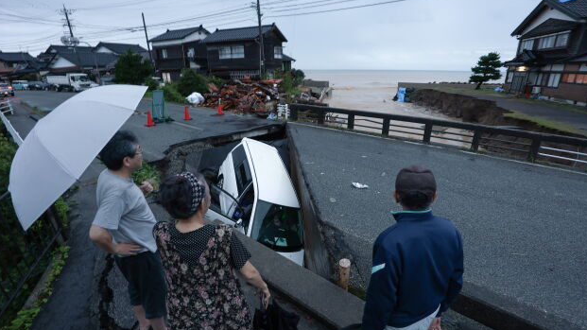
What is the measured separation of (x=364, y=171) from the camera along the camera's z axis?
802 cm

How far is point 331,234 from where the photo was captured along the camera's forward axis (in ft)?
16.0

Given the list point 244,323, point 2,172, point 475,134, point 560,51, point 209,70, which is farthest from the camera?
point 209,70

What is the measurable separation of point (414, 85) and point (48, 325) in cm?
6256

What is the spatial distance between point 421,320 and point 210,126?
13.5 meters

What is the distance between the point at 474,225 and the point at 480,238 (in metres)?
0.46

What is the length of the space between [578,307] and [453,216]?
7.58ft

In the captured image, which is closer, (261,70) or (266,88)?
(266,88)

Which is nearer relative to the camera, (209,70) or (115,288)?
(115,288)

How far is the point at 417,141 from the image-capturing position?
11.1 m

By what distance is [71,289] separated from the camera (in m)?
3.51

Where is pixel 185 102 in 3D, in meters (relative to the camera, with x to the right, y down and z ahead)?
(-8.88, -5.16, 22.46)

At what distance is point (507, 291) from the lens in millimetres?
3687

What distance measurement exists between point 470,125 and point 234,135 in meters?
9.43

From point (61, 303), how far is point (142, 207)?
2.16 m

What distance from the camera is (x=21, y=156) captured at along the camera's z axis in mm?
2335

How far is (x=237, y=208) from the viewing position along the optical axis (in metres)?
5.47

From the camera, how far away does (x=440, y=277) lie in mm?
1800

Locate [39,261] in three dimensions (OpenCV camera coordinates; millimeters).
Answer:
(-3666, 1388, 3968)

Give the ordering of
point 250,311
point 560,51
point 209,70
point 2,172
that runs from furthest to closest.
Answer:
point 209,70, point 560,51, point 2,172, point 250,311

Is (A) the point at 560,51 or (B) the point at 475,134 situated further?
(A) the point at 560,51

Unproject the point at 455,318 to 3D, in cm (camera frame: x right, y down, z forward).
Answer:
(188, 178, 314)

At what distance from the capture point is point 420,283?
1768mm
